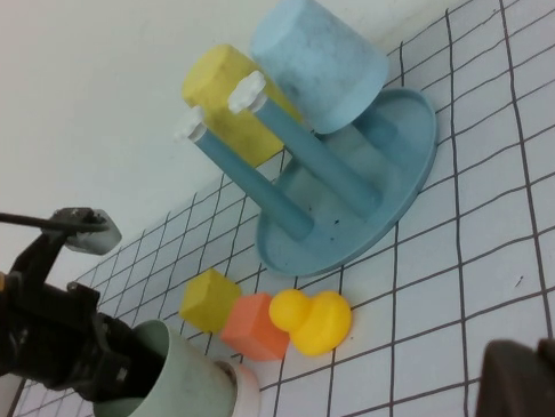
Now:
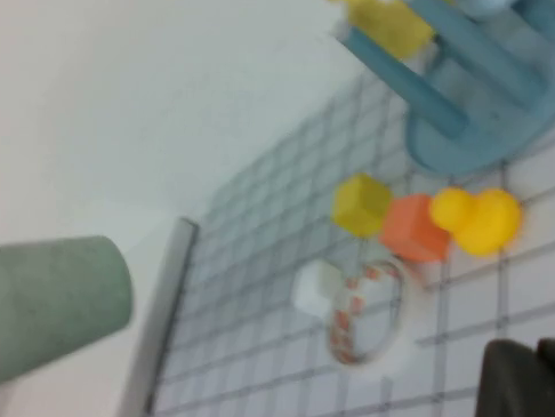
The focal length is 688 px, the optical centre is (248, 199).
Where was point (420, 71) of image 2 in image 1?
[273, 176]
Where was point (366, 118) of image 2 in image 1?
[225, 215]
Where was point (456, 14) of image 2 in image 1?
[301, 127]
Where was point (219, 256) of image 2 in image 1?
hidden
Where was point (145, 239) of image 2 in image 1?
out of view
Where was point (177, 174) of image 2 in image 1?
hidden
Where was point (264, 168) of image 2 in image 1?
[125, 257]
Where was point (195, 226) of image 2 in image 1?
hidden
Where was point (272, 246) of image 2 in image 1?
hidden
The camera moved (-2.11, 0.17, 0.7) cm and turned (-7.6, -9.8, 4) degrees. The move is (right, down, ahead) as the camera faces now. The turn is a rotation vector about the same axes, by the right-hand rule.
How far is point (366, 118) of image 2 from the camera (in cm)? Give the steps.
Same point in image 1: (225, 215)
Lens distortion: small
Without the rotation = (225, 215) rotated by (7.6, 9.8, -4) degrees = (342, 120)
Parallax in x = 342 - 366 = -24 px
Pixels from centre = 342 - 248 = 94 px
Depth = (focal length · move right - pixels from centre · move ahead) / parallax = (688 · (-2.11) - 94 · 0.7) / (-24) = (-1451.68 - 65.8) / (-24) = -1517.48 / (-24) = 63.2 cm
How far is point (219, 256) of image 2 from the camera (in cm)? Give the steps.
Same point in image 1: hidden, so can't triangulate
Estimated depth ≈ 76.5 cm
